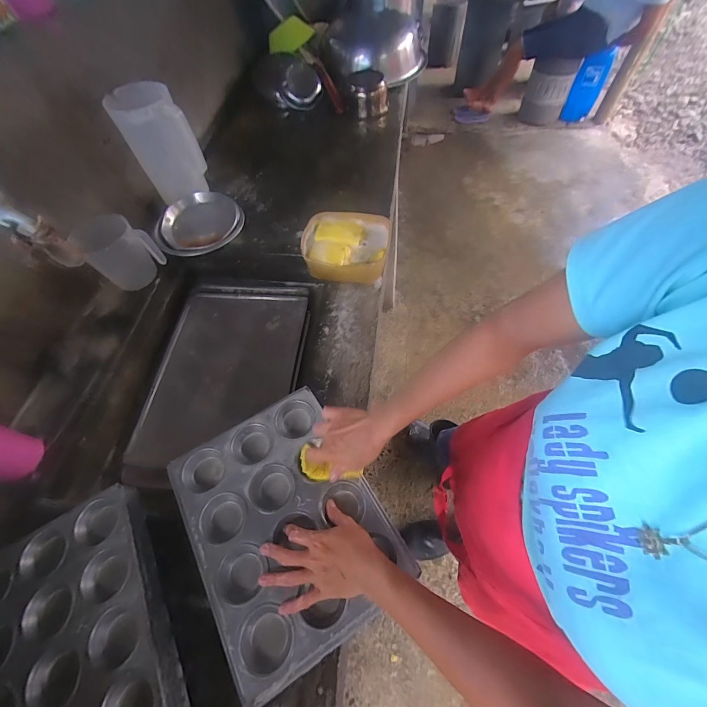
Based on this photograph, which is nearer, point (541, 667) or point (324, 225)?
point (541, 667)

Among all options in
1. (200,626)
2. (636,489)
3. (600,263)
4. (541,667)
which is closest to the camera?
(636,489)

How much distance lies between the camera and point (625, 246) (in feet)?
0.736

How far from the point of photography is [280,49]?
1305 mm

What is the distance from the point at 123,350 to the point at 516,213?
6.904 ft

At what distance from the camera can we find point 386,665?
3.228 feet

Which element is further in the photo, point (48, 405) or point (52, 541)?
point (48, 405)

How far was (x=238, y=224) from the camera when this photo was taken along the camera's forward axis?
2.893ft

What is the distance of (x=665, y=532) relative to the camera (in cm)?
18.0

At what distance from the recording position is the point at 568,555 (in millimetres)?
221

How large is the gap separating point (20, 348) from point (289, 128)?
1080 mm

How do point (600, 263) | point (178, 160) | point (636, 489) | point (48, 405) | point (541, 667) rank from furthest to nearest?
1. point (178, 160)
2. point (48, 405)
3. point (541, 667)
4. point (600, 263)
5. point (636, 489)

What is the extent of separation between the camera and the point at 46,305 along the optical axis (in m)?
0.699

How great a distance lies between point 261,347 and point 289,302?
14.4 cm

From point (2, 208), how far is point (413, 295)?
1477 millimetres

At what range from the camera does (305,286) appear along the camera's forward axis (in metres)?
0.909

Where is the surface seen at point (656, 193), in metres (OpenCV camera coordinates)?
(1.901, -1.000, 2.022)

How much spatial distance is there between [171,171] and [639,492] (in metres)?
1.129

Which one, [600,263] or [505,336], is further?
[505,336]

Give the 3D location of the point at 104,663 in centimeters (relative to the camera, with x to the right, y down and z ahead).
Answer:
(-31.5, 39.3, 40.9)

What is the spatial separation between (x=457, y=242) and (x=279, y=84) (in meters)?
1.158

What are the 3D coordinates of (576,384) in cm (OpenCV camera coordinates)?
(16.5, 2.3, 24.0)

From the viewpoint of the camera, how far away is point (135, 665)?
40.1 centimetres
